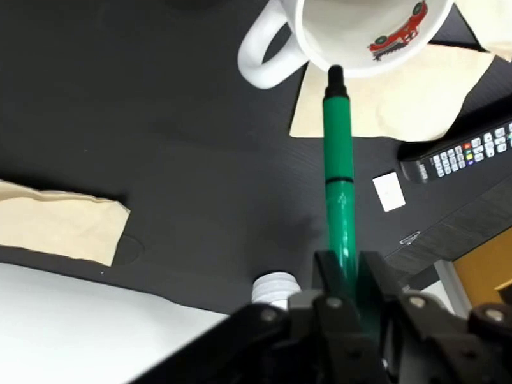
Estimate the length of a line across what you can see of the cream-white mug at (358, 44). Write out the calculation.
Real span: about 12.2 cm
Edges: (241, 44), (426, 44)
Apparent span = 426 - 241 = 185 px
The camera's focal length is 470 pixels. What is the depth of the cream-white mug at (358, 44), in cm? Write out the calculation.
Distance = focal length * real span / apparent span = 470 * 12.2 / 185 = 31.0 cm
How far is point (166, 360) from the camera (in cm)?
10.2
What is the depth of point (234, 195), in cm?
52.9
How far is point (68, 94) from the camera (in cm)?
39.3
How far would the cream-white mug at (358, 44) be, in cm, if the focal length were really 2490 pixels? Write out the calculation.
Distance = focal length * real span / apparent span = 2490 * 12.2 / 185 = 164.2 cm
